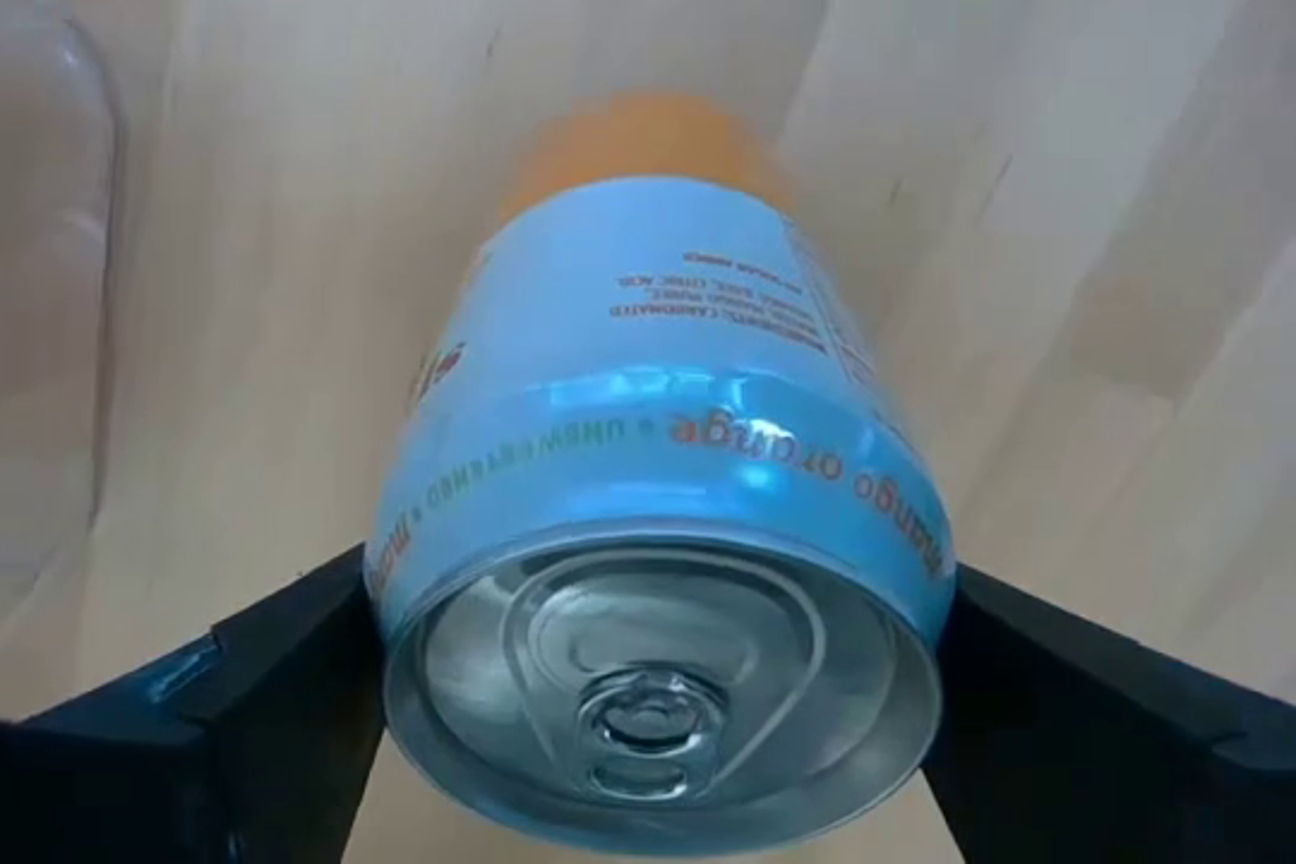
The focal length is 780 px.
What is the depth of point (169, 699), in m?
0.062
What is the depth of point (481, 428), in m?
0.081
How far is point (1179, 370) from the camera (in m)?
0.215
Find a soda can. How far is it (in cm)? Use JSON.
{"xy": [663, 560], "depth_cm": 7.5}
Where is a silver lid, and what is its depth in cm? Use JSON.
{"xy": [663, 697], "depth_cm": 8.4}
